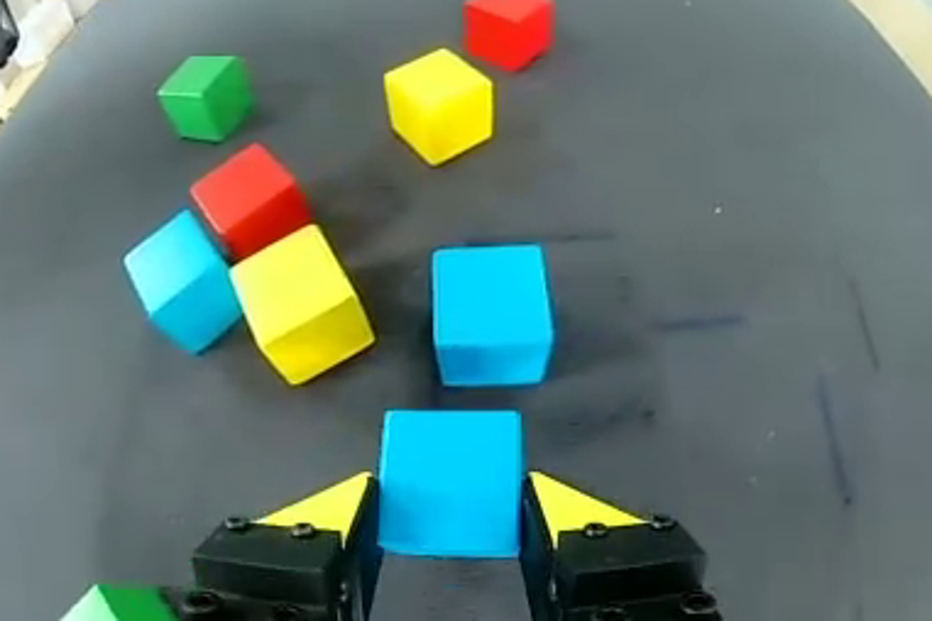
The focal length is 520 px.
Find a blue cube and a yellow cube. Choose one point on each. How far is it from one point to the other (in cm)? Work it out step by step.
Blue cube: pixel (448, 475), depth ≈ 10.3 cm
Yellow cube: pixel (302, 309), depth ≈ 13.4 cm
Gap in the image plane ≈ 5.3 cm
Depth gap = 13.4 - 10.3 = 3.1 cm
Distance = √(gap in the image plane² + depth gap²) = √(5.3² + 3.1²) = 6.1 cm
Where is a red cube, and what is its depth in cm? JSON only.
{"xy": [510, 18], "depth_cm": 20.5}
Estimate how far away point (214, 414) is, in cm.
14.9
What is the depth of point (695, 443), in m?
0.140
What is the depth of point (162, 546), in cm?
12.6
